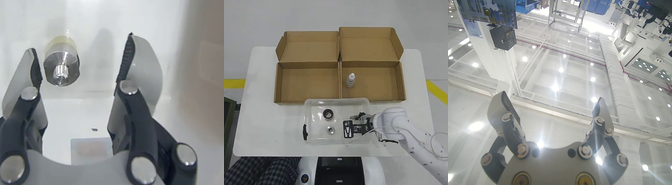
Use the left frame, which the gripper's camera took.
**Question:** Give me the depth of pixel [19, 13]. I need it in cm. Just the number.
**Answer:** 11.8

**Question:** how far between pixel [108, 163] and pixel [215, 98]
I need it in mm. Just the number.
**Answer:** 109

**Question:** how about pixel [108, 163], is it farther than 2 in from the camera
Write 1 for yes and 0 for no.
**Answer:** 1

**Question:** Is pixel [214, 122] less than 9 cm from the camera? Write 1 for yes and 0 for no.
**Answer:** 0

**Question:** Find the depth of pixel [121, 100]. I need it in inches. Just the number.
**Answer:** 3.5

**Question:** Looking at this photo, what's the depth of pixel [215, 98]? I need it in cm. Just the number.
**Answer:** 14.0

